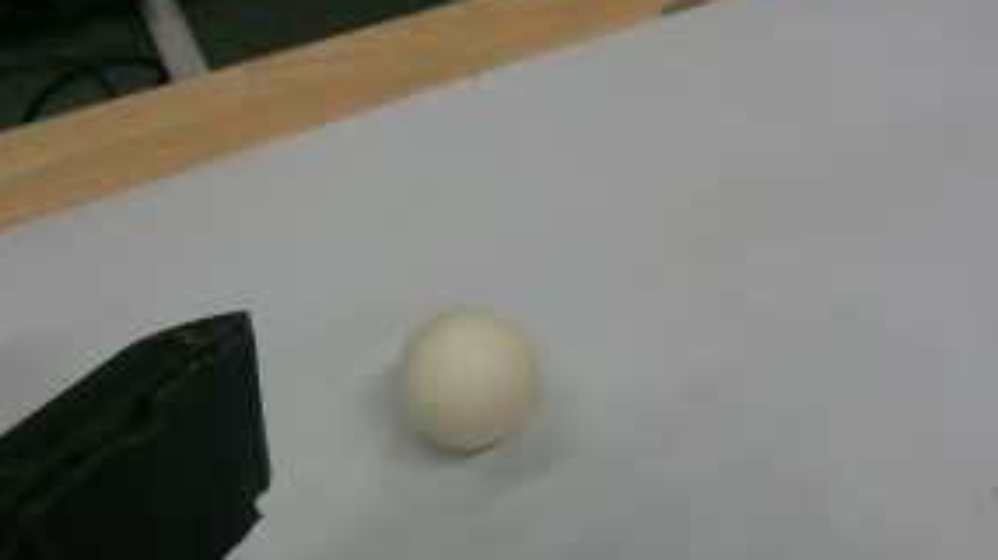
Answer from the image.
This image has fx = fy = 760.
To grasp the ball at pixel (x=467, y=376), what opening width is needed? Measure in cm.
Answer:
4
